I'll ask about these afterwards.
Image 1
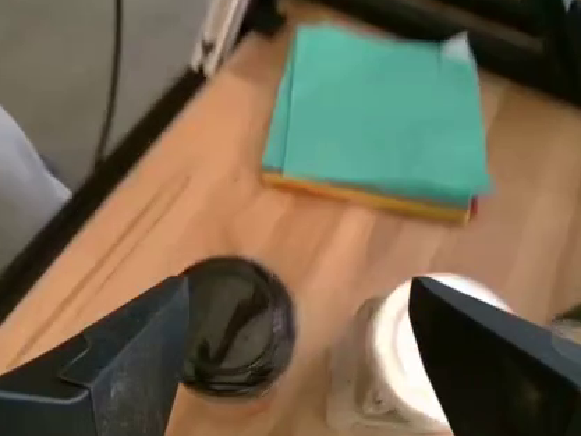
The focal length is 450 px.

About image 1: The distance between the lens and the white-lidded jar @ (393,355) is 137 mm.
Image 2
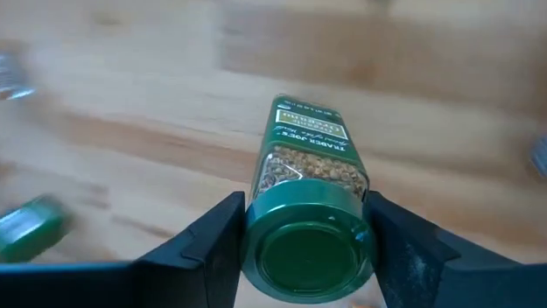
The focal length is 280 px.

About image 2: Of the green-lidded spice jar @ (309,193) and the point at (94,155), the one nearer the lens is the green-lidded spice jar @ (309,193).
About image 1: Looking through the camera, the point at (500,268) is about 272 mm away.
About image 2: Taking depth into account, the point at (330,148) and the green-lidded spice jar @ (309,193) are 38 mm apart.
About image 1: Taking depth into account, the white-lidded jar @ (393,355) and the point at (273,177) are 164 mm apart.
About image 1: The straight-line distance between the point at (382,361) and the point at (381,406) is 21 mm.
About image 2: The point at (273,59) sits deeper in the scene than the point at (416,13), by 33 mm.
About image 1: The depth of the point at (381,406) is 149 mm.
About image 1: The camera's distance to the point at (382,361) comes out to 138 mm.
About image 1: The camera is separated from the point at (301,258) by 264 mm.
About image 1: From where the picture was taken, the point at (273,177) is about 281 mm away.
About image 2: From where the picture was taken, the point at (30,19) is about 232 mm away.
